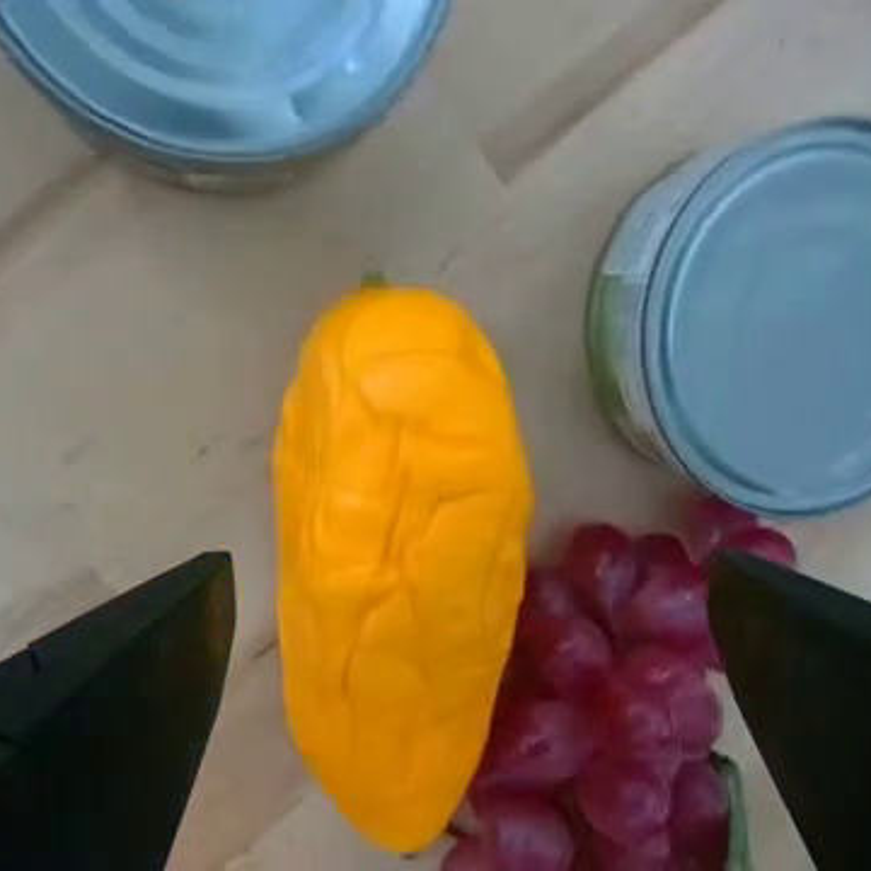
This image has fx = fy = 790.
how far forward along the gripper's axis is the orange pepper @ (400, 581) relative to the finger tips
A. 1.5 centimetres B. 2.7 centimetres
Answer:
B.
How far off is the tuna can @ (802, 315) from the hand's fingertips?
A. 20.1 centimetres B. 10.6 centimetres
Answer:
B.
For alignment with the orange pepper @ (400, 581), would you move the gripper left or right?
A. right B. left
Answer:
B.
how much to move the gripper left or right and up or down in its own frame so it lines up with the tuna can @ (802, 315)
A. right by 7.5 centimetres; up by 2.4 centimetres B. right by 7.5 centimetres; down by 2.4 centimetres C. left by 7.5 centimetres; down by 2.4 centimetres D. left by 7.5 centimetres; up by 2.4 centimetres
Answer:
A.
